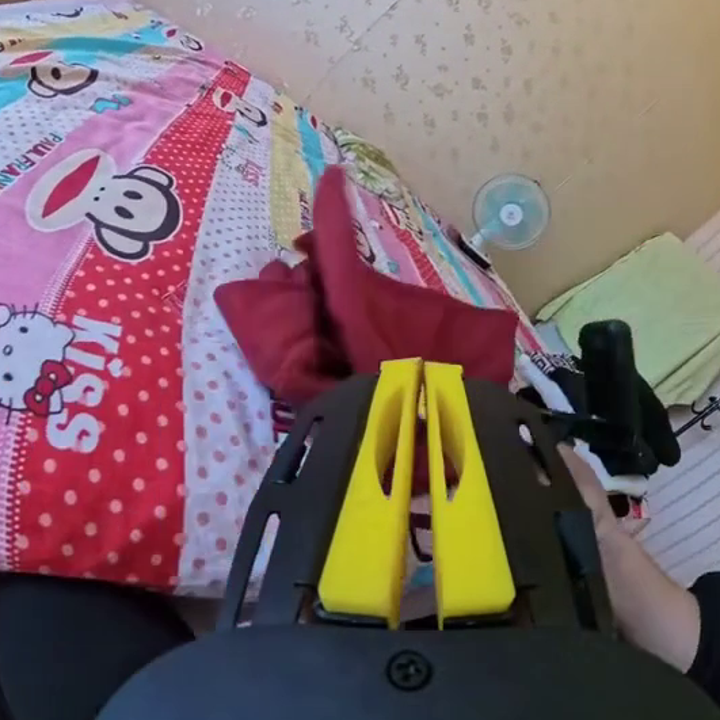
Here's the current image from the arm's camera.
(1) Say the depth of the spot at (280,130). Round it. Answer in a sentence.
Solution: The spot at (280,130) has a depth from the camera of 104 centimeters.
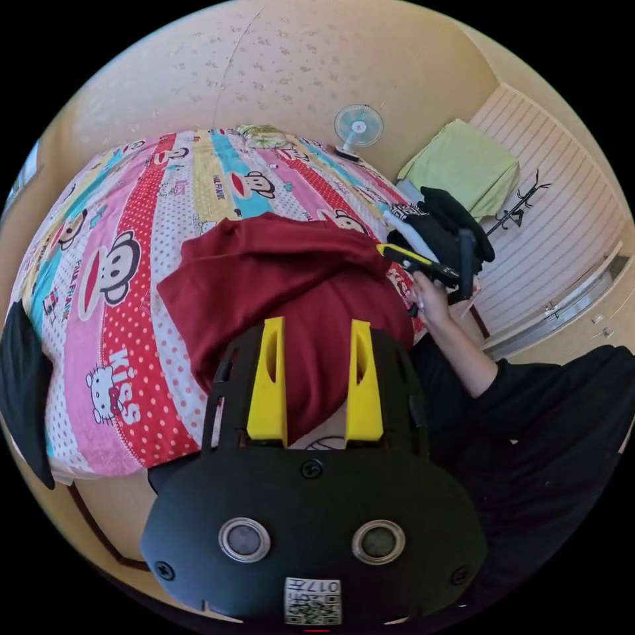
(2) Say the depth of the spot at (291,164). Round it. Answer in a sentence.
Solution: The spot at (291,164) has a depth from the camera of 74 centimeters.
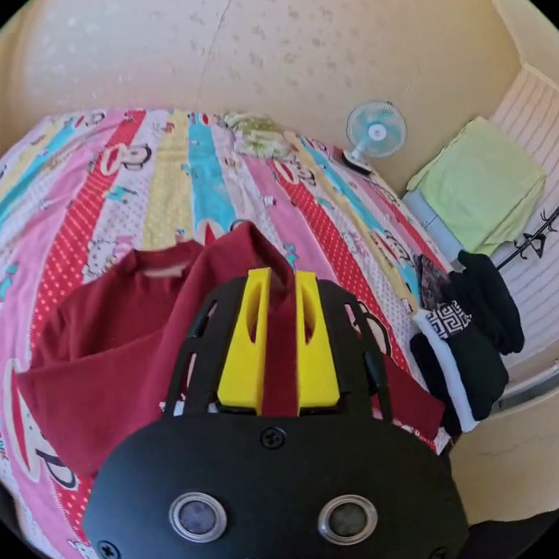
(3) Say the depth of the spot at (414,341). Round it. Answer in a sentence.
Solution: The spot at (414,341) has a depth from the camera of 51 centimeters.
